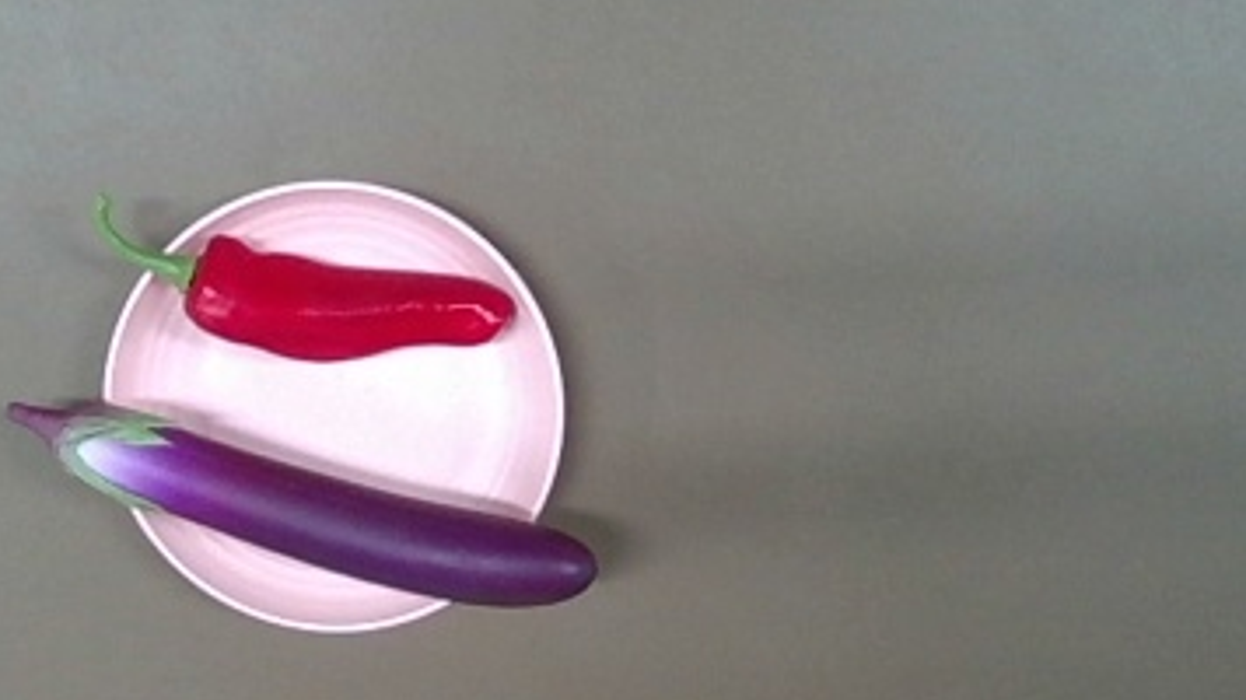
Question: Could you tell me whether the purple eggplant seen at x=369, y=533 would fit into a gap 1.6 cm wide?
A) Yes B) No
Answer: B

Question: Distance of the purple eggplant seen at x=369, y=533 from the lens?
A) 56 cm B) 27 cm C) 13 cm D) 6 cm
Answer: A

Question: Estimate how far from the lens the pink plate seen at x=432, y=421 is.
A) 60 cm B) 42 cm C) 122 cm D) 86 cm
Answer: A

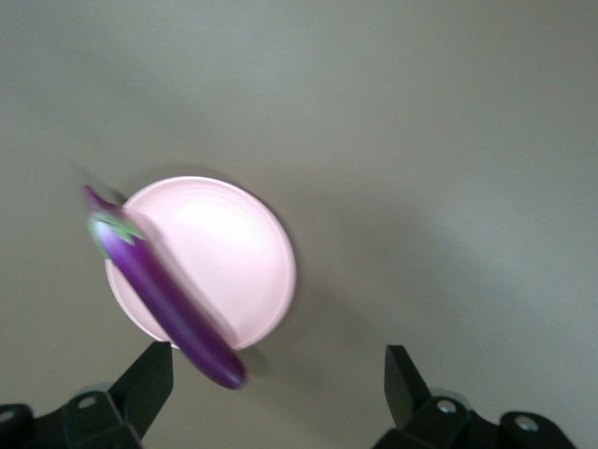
Question: Distance of the pale pink plate seen at x=227, y=243 from the lens?
A) 79 cm B) 158 cm C) 319 cm D) 39 cm
Answer: D

Question: Estimate how far from the lens the eggplant seen at x=123, y=243 is.
A) 16 cm B) 34 cm C) 69 cm D) 8 cm
Answer: B

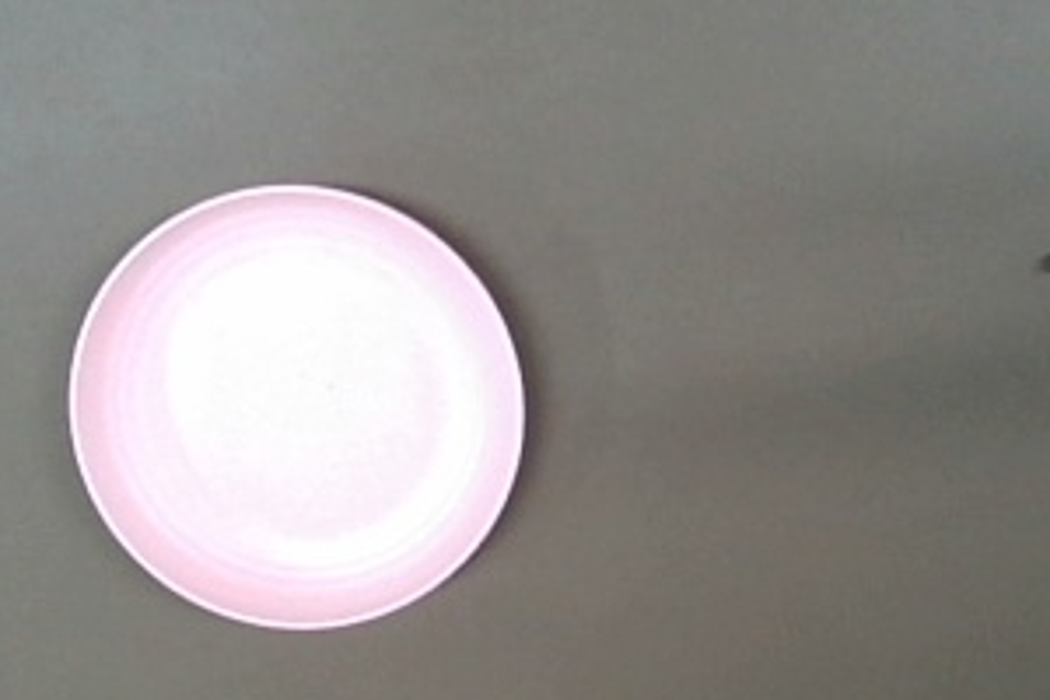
Question: Distance of the plate seen at x=299, y=407 from the lens?
A) 32 cm B) 61 cm C) 116 cm D) 17 cm
Answer: B

